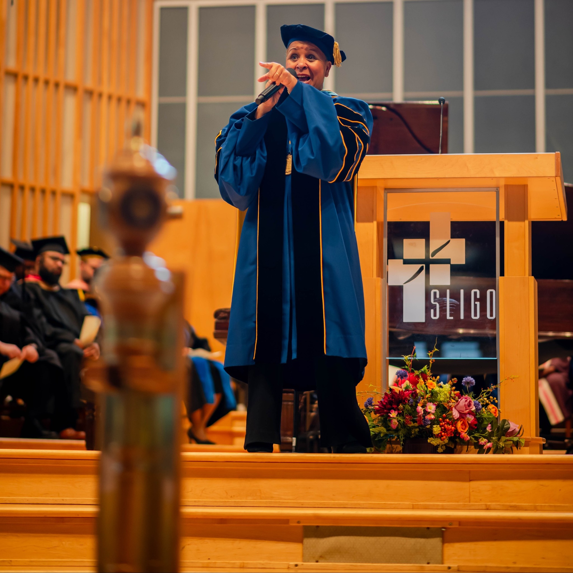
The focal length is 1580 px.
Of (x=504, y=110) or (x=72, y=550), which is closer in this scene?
(x=72, y=550)

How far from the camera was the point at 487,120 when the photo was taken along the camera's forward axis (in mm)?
18531

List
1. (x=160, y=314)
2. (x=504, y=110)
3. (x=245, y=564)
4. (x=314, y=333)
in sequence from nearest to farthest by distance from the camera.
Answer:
(x=160, y=314) → (x=245, y=564) → (x=314, y=333) → (x=504, y=110)

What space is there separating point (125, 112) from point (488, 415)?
1437cm

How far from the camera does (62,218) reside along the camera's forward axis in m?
18.7

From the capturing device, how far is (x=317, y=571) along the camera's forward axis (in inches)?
147

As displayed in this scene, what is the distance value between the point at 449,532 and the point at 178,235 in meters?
15.0

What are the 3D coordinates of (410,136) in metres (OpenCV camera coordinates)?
(0.72, -0.87, 9.12)

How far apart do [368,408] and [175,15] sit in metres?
14.7

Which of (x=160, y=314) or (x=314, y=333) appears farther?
(x=314, y=333)

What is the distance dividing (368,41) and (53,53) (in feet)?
12.5

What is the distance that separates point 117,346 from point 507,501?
10.3ft

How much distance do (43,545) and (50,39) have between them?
600 inches

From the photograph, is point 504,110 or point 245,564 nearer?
point 245,564

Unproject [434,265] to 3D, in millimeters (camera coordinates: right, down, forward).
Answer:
(610, -85, 6512)

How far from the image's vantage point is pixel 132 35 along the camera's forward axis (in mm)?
19984

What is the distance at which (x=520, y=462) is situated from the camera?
4734 mm

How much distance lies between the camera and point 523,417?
6.20 m

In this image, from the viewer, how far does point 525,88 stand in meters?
18.4

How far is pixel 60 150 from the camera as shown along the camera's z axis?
741 inches

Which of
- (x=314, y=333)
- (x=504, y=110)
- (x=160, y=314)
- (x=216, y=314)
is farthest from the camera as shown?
(x=504, y=110)

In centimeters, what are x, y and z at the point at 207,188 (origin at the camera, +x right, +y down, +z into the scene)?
(-98, -122, 1966)

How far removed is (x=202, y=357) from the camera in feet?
40.0
